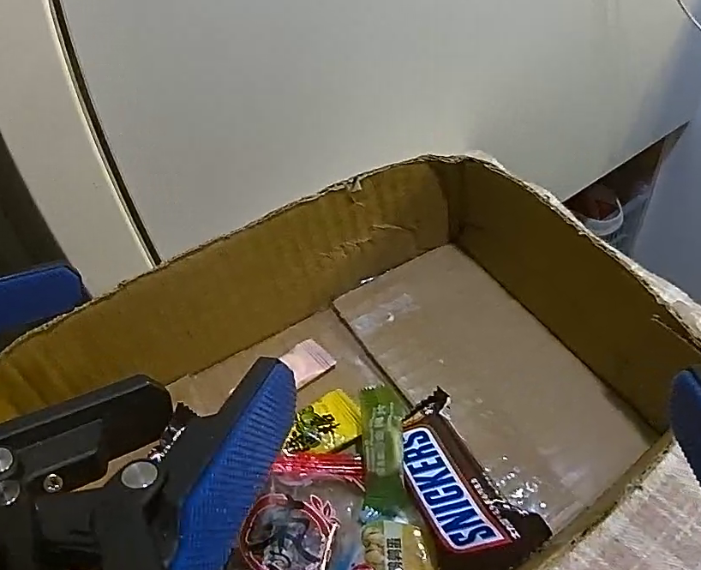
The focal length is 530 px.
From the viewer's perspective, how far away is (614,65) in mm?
390

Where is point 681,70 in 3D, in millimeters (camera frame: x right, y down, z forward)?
(354, -233, 458)

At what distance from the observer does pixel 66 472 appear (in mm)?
97

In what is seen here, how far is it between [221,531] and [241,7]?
21.0 centimetres

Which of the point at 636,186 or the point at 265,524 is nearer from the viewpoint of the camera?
the point at 265,524

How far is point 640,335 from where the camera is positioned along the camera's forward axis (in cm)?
18.4

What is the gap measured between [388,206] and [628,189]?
1.779ft

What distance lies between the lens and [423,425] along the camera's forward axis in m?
0.193

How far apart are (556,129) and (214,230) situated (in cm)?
29.0

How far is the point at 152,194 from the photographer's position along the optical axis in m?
0.248

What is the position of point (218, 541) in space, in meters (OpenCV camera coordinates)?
(-0.024, 0.043, 0.081)

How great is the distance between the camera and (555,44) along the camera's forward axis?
1.097ft

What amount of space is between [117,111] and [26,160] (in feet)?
0.155

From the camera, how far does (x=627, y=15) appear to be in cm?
35.3

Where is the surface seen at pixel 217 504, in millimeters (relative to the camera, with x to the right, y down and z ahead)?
(-24, 37, 83)

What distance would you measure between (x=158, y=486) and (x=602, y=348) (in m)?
0.191

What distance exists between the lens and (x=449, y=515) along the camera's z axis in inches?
6.44

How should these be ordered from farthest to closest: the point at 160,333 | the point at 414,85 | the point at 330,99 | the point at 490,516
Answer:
the point at 414,85, the point at 330,99, the point at 160,333, the point at 490,516

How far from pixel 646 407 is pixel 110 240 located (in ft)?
0.844

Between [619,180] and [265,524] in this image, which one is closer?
[265,524]

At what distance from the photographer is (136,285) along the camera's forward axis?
213mm

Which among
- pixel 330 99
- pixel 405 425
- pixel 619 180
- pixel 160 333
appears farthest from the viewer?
pixel 619 180

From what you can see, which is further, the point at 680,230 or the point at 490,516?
the point at 680,230
